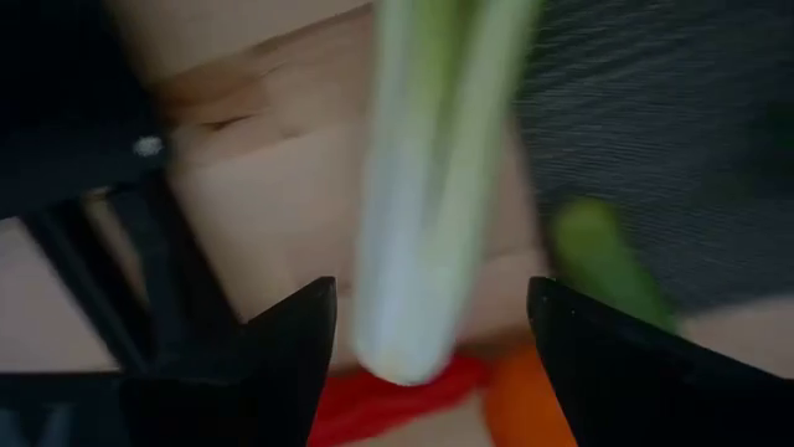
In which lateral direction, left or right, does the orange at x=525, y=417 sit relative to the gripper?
The orange at x=525, y=417? right.
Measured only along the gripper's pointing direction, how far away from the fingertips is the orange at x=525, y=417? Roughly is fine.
Estimated 5 cm.
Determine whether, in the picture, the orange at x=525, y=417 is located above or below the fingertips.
The orange at x=525, y=417 appears below the fingertips in the picture.
